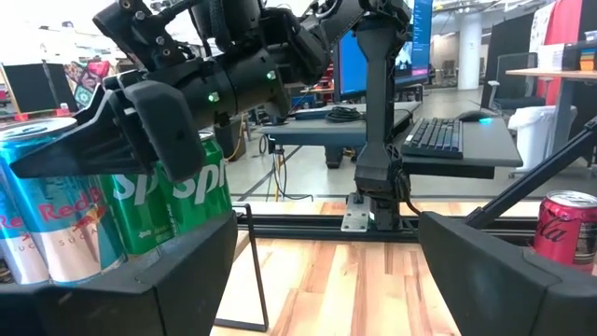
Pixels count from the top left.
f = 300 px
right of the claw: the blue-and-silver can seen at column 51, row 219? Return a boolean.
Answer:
false
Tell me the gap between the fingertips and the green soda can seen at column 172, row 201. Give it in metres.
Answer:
0.216 metres
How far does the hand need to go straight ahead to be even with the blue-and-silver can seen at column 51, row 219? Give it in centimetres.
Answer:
9.3 centimetres
